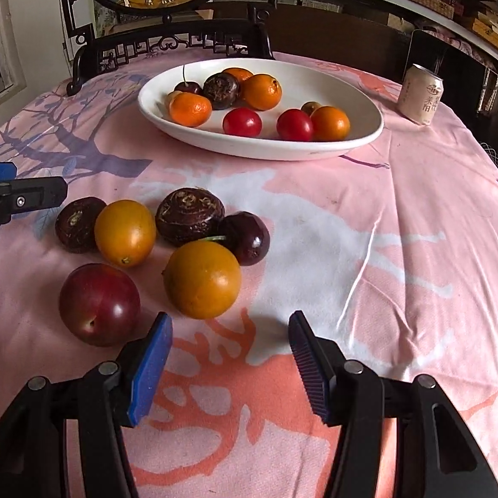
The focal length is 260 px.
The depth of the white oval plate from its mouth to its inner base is 31 millimetres.
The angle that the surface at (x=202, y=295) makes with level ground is 46 deg.
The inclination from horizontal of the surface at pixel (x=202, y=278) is 25 deg.
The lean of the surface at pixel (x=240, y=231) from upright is 80 deg.
